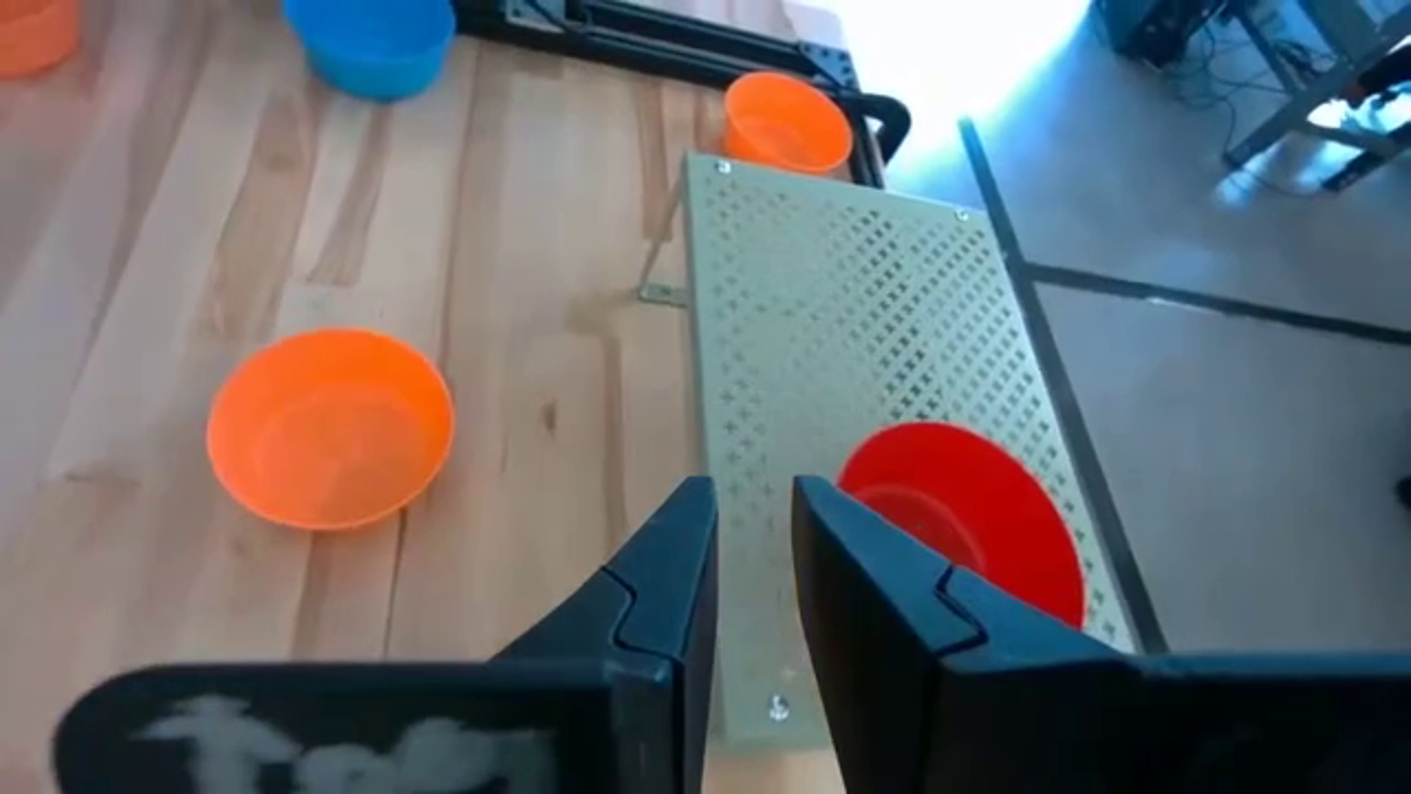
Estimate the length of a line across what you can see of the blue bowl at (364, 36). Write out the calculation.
Actual size ≈ 10.1 cm
Edge pixels: (305, 50), (448, 50)
Size in the image = 448 - 305 = 143 px
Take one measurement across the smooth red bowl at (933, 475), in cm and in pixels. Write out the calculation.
Actual size ≈ 11.0 cm
Edge pixels: (868, 439), (1079, 566)
Size in the image = √((1079 - 868)² + (566 - 439)²) = 246 px
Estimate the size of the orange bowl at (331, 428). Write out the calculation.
Actual size ≈ 11.2 cm
Edge pixels: (330, 329), (330, 528)
Size in the image = 528 - 329 = 199 px
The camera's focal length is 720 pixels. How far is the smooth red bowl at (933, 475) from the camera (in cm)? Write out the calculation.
Depth = focal length · actual size / size in the image = 720 · 11.0 / 246 = 32.2 cm
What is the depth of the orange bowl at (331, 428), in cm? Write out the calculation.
Depth = focal length · actual size / size in the image = 720 · 11.2 / 199 = 40.5 cm
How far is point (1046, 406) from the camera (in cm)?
42.3
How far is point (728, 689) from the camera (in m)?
0.29
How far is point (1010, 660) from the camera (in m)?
0.06
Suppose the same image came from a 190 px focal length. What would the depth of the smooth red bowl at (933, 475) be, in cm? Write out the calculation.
Depth = focal length · actual size / size in the image = 190 · 11.0 / 246 = 8.5 cm
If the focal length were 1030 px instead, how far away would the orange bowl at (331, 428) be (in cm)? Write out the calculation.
Depth = focal length · actual size / size in the image = 1030 · 11.2 / 199 = 58.0 cm
